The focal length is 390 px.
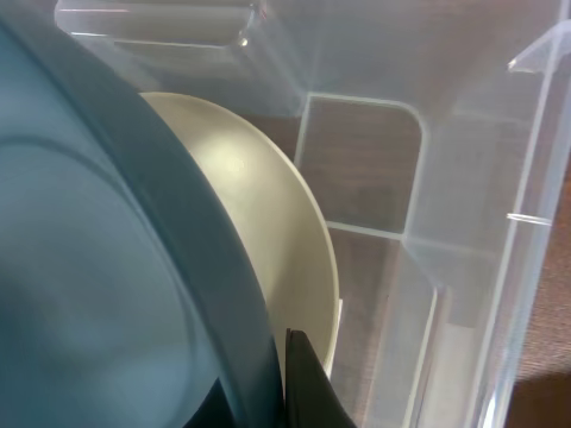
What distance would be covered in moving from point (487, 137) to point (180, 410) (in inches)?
8.02

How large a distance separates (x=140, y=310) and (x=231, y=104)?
0.538 feet

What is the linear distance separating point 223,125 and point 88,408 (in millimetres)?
131

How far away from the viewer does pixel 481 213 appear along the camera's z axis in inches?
8.65

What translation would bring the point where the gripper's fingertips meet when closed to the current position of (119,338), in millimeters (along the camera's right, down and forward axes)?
(-46, 4, 23)

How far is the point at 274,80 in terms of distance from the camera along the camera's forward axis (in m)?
0.231

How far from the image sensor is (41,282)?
12.1 centimetres

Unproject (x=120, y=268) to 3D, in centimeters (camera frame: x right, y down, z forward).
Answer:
(-4.9, 1.6, 11.1)

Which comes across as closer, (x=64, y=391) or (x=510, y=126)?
(x=64, y=391)

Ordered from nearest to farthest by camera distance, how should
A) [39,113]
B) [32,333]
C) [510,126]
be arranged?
[39,113] → [32,333] → [510,126]

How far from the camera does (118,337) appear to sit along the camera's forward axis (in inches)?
4.62

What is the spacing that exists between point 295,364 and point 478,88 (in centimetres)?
20.3

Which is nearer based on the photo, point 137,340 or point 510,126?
point 137,340

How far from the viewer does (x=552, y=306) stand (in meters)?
0.213

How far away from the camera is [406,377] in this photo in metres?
0.229

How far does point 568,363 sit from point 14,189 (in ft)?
0.877

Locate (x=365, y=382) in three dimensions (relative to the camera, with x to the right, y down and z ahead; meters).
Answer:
(0.048, 0.101, 0.234)

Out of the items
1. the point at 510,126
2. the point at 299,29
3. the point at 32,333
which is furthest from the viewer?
the point at 299,29

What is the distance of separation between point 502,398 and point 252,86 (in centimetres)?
22.8

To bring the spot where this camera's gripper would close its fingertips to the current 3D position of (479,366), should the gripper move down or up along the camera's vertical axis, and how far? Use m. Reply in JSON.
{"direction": "down", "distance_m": 0.051}

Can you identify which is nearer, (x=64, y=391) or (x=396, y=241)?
(x=64, y=391)

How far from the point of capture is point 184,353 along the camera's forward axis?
0.365 feet

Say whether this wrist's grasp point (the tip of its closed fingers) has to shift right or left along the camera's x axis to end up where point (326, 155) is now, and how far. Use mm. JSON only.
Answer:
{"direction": "right", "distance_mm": 30}

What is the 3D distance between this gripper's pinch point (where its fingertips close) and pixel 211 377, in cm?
2.4

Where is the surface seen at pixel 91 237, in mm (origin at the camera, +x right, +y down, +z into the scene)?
(-58, 7, 111)

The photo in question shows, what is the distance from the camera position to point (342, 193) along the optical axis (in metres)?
0.234

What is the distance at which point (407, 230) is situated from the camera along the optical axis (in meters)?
0.228
